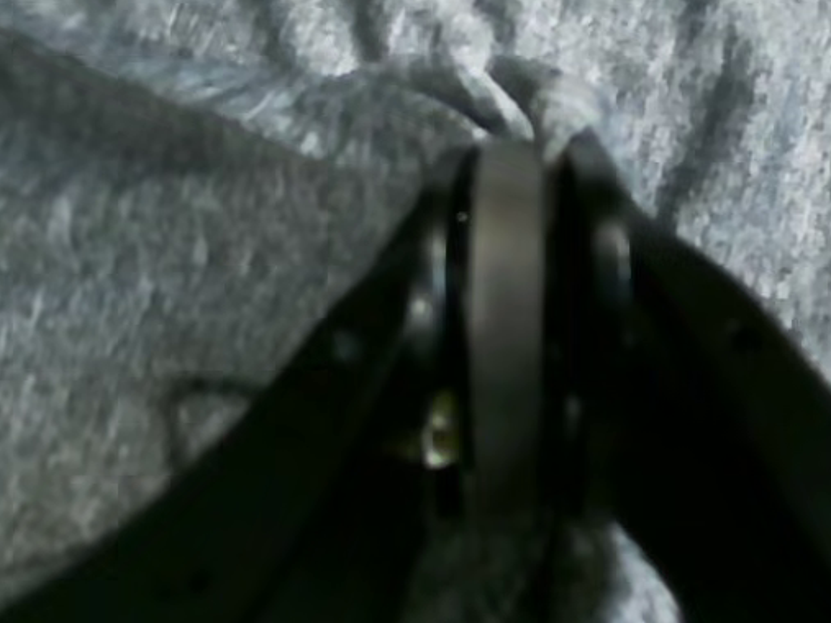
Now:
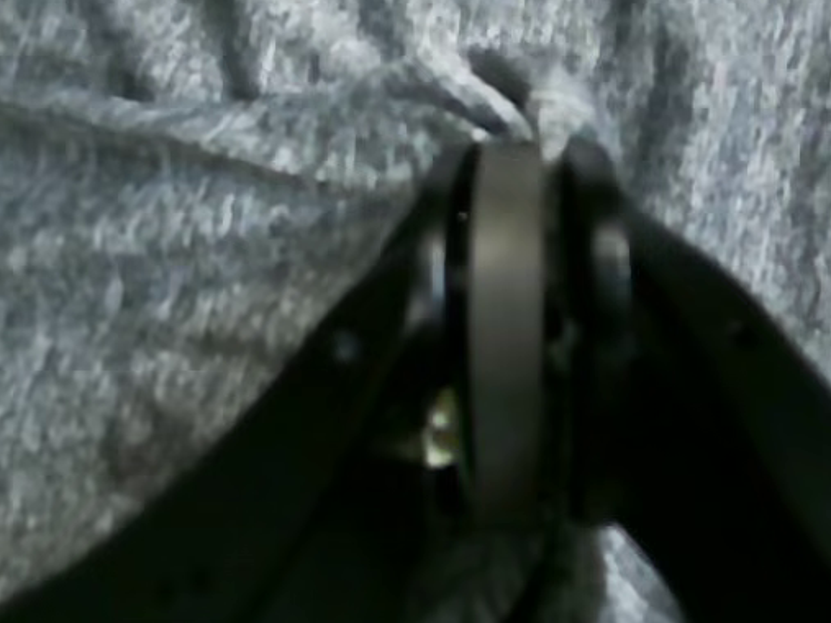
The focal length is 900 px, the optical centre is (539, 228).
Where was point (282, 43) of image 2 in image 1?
[411, 13]
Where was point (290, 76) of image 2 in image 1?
[414, 41]
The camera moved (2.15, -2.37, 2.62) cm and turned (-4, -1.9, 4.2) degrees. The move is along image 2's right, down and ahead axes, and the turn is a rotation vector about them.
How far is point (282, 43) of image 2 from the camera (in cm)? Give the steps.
Match in image 1: (411, 13)
Lens distortion: small
With the camera's turn undone = (411, 13) rotated by (4, 1.9, -4.2) degrees = (421, -44)
Shift in x = 421 − 282 = 139 px
Pixels from centre = 421 − 539 = -118 px
Depth = (focal length × move right − pixels from centre × move ahead) / shift = (900 × 2.15 − (-118) × 2.62) / 139 = (1935 − (-309.16)) / 139 = 2244.16 / 139 = 16.1 cm
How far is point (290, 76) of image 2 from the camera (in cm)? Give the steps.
Match in image 1: (414, 41)
Lens distortion: small
With the camera's turn undone = (414, 41) rotated by (4, 1.9, -4.2) degrees = (427, -16)
Shift in x = 427 − 290 = 137 px
Pixels from centre = 427 − 539 = -112 px
Depth = (focal length × move right − pixels from centre × move ahead) / shift = (900 × 2.15 − (-112) × 2.62) / 137 = (1935 − (-293.44)) / 137 = 2228.44 / 137 = 16.3 cm
